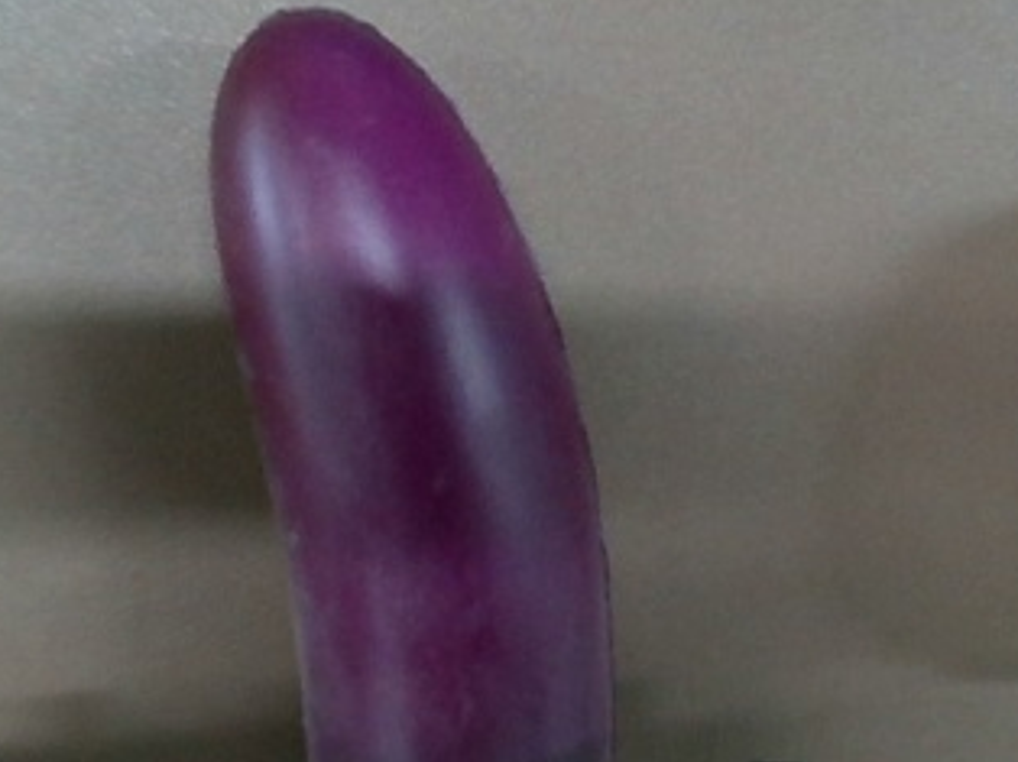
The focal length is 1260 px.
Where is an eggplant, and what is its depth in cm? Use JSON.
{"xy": [397, 332], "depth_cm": 14.1}
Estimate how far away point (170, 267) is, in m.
0.17
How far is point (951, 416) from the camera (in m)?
0.20
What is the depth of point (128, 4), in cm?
16.6
